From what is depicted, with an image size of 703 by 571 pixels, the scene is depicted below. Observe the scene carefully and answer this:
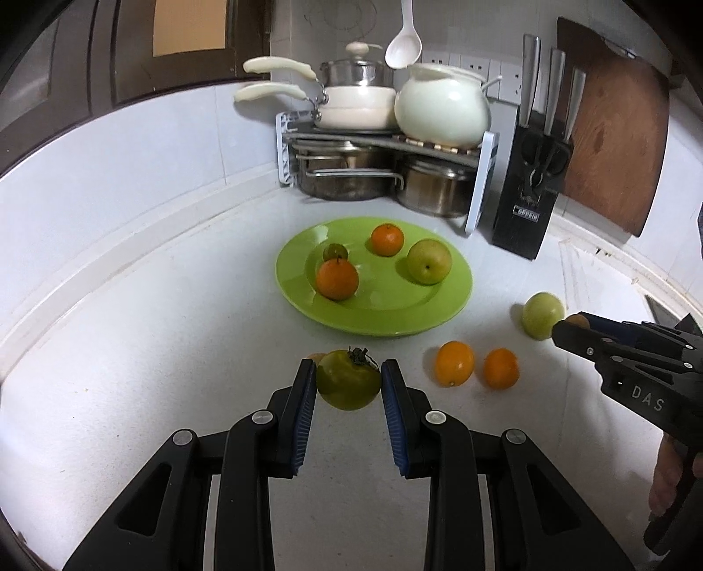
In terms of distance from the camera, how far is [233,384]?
0.199 m

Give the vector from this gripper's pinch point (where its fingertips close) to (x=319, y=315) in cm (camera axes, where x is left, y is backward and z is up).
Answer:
(2.5, -10.4, 2.0)

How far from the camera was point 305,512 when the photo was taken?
12.8cm

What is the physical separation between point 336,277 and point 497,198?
1.482 ft

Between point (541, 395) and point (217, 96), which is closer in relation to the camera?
point (541, 395)

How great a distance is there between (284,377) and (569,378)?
275mm

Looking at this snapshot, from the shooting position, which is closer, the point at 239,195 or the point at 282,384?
the point at 282,384

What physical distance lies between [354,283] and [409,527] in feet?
0.696

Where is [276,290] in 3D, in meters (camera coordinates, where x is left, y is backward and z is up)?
(0.079, -0.287, 0.008)

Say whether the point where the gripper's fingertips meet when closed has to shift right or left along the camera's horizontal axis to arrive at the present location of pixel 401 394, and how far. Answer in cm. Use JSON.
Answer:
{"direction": "right", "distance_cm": 1.9}

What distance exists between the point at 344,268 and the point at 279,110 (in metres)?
0.438

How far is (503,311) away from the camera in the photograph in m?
0.270

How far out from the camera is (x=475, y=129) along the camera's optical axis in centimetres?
30.1

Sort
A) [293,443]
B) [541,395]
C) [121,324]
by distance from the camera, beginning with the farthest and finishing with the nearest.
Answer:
[121,324] > [541,395] > [293,443]

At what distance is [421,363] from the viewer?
0.220 m

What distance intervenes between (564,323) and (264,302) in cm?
27.0

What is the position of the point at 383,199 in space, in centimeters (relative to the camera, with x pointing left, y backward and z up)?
(-6.9, -49.9, 19.2)

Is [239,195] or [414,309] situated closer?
[414,309]

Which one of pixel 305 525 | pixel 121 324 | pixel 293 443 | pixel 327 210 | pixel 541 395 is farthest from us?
pixel 327 210

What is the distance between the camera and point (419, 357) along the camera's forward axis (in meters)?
0.225

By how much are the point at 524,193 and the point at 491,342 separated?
24.2cm

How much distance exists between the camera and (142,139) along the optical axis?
0.267m

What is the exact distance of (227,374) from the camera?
0.205 meters

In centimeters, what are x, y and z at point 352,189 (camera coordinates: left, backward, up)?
(-0.6, -46.5, 19.7)

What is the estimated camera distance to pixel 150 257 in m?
0.343

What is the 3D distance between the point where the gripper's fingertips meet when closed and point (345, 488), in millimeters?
89

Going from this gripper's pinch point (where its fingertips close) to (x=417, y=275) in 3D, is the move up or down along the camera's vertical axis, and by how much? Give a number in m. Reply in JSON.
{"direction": "up", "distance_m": 0.059}
